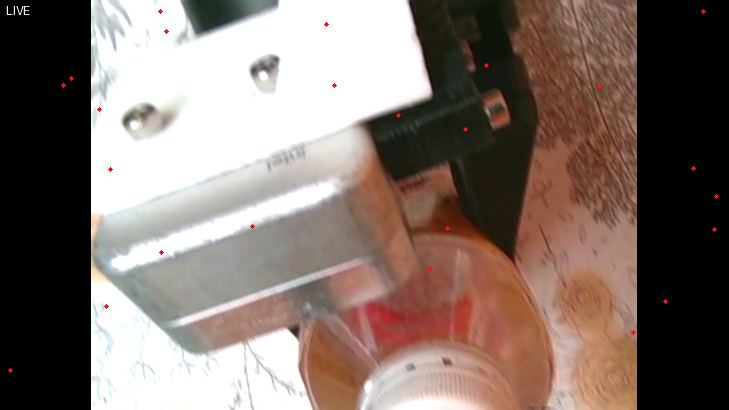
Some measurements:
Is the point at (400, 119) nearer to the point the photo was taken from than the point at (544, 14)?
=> yes
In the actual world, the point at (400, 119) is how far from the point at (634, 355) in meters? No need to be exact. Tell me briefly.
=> 0.23 m or so.
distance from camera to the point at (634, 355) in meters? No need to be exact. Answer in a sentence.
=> The point at (634, 355) sits about 0.26 m away.
